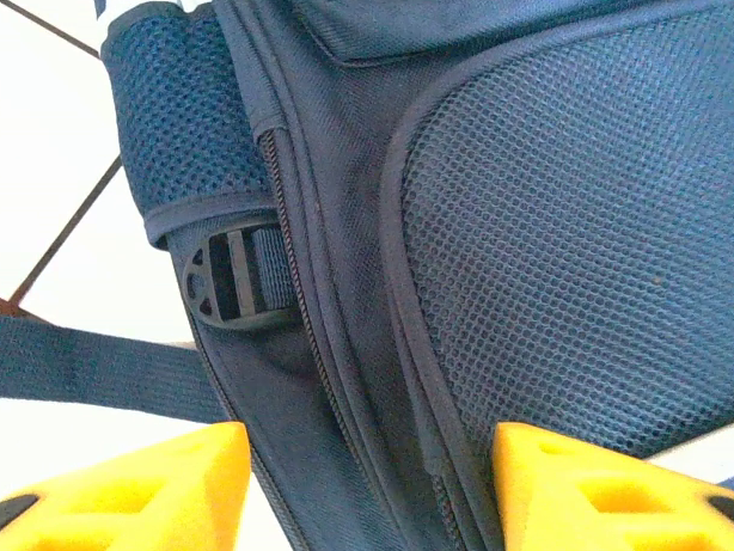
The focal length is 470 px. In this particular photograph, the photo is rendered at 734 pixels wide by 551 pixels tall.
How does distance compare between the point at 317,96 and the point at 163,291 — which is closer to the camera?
the point at 317,96

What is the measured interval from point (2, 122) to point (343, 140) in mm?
141

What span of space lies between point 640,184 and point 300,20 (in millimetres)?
94

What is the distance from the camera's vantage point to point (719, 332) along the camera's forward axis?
3.75 inches

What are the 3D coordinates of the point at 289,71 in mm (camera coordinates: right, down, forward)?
(-20, -53, 122)

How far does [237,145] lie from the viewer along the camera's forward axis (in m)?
0.125

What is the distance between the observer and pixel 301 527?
4.62 inches

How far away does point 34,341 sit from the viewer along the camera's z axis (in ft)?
0.513

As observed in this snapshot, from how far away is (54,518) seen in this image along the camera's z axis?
0.060m

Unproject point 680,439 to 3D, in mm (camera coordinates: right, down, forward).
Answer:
(61, 32, 91)

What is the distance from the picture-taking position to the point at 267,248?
0.400 ft

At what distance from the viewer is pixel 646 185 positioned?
104 mm

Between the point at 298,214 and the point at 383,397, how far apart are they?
48mm

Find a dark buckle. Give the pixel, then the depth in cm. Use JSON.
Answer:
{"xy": [227, 283], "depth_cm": 12.0}

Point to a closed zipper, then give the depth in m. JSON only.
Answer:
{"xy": [295, 259], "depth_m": 0.113}

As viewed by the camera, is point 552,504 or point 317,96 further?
point 317,96

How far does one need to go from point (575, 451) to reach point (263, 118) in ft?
0.328

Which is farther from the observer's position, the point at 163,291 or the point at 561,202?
the point at 163,291

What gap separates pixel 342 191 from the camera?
11.9 centimetres
